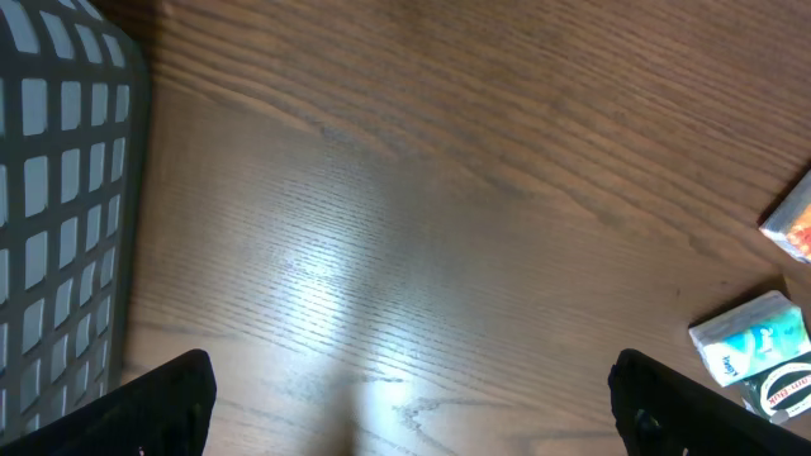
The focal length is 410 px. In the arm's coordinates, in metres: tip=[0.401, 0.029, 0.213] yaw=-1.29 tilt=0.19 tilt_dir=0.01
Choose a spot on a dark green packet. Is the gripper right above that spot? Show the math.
Dark green packet: at (776, 392)
Where the gripper would land: (391, 196)
Gap right in the image ≈ 0.327 m
Gap up in the image ≈ -0.166 m
Image right, in the arm's axes = (cos(yaw), sin(yaw)) = (cos(-1.29), sin(-1.29)) = (0.277, -0.961)
Image up, in the arm's axes = (-sin(yaw), cos(yaw)) = (0.961, 0.277)
Move = gap right * image right + gap up * image up = 0.327 * (0.277, -0.961) + (-0.166) * (0.961, 0.277) = (-0.069, -0.360) m
Goal = tip + move = (0.401, 0.029) + (-0.069, -0.360) = (0.332, -0.331) m
Distance to move = sqrt((-0.069)^2 + (-0.360)^2) = 0.367 m
Lined up (within 0.02 m)? 0.367 >= 0.02, so no
